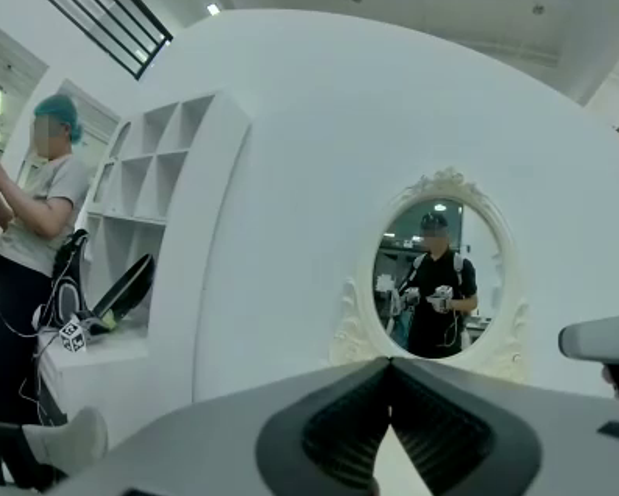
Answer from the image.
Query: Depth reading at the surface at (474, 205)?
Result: 64.9 cm or so.
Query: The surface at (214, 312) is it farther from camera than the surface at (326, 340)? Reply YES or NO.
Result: YES
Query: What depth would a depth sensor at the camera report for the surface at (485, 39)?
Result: That's 267.0 cm.
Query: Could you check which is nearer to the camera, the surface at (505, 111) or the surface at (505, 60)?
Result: Looks like the surface at (505, 111).
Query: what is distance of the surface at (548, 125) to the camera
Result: Somewhere near 57.9 cm.
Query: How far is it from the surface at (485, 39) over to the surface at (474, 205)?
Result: Approximately 504.3 cm.
